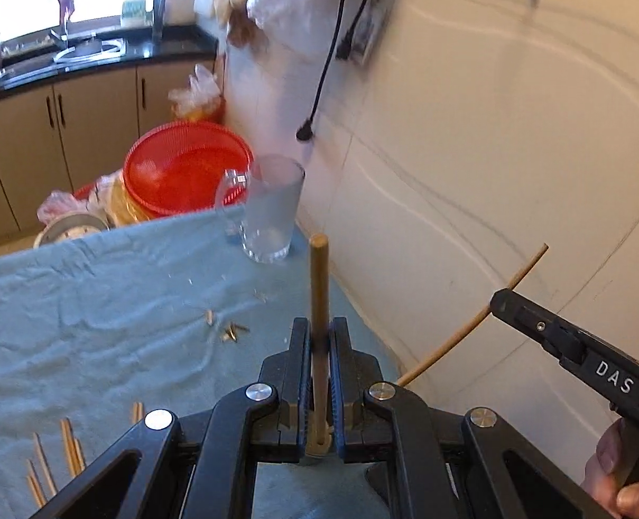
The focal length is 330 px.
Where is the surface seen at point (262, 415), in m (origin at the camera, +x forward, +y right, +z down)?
(0.074, -0.014, 0.039)

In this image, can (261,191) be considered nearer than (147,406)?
No

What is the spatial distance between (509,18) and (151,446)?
1.508 feet

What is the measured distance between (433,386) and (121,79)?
1.43m

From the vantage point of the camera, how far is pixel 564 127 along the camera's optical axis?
256mm

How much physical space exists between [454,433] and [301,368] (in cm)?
4.6

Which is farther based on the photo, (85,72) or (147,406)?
(85,72)

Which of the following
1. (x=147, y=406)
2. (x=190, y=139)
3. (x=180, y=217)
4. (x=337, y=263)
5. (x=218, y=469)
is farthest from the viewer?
(x=190, y=139)

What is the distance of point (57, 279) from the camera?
1.234ft

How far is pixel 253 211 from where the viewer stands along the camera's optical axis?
0.45 metres

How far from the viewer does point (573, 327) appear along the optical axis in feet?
0.38

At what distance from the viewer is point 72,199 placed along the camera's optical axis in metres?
0.69

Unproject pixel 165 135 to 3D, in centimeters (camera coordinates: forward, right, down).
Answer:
(77.7, -42.8, -33.9)

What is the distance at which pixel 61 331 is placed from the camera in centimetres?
33.1

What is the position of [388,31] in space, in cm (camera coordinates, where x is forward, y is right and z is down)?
(41.3, 11.0, -35.9)

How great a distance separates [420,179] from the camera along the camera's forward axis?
46.2cm

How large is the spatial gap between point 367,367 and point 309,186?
26.68 inches

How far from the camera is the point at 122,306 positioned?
389mm

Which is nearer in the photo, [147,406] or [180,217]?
[147,406]

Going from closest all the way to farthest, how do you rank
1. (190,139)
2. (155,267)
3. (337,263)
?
(155,267) < (337,263) < (190,139)

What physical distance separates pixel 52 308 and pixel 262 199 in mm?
354

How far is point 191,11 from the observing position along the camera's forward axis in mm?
1246

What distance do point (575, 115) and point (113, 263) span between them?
2.101ft
